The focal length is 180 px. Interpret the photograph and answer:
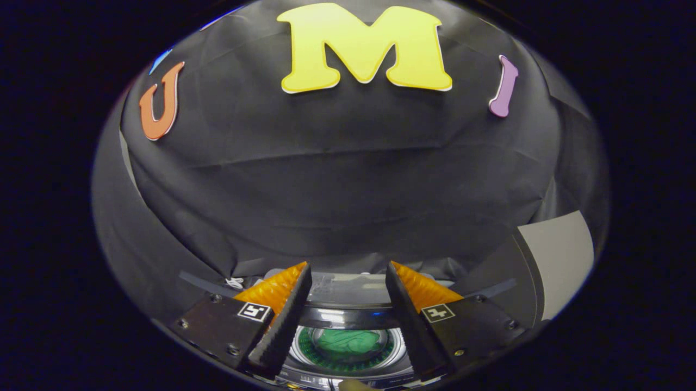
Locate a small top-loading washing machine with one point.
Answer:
[348,293]

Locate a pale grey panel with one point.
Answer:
(563, 260)

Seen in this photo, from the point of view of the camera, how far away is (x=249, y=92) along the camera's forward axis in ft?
0.837

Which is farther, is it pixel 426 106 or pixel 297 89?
pixel 426 106

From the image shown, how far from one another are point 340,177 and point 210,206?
19.22 inches

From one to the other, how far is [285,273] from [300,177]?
0.343 meters

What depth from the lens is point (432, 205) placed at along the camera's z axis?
0.540 meters

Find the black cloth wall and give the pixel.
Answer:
[348, 190]

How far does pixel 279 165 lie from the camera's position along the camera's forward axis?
0.401 m

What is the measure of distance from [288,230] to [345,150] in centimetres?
39.3

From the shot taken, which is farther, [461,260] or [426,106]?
[461,260]

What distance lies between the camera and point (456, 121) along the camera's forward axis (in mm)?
346

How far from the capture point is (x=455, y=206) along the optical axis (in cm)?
55.0

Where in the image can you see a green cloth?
(348, 343)

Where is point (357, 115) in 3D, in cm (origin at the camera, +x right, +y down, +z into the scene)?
(0.9, -19.8, 33.3)

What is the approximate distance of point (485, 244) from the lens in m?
0.693

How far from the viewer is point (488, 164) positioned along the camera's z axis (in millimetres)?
439

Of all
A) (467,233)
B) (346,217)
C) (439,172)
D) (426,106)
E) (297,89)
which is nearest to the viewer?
(297,89)

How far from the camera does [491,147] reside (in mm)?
395

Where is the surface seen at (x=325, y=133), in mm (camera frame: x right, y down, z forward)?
(-61, -160, 358)

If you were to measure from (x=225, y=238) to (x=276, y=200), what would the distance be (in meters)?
0.429
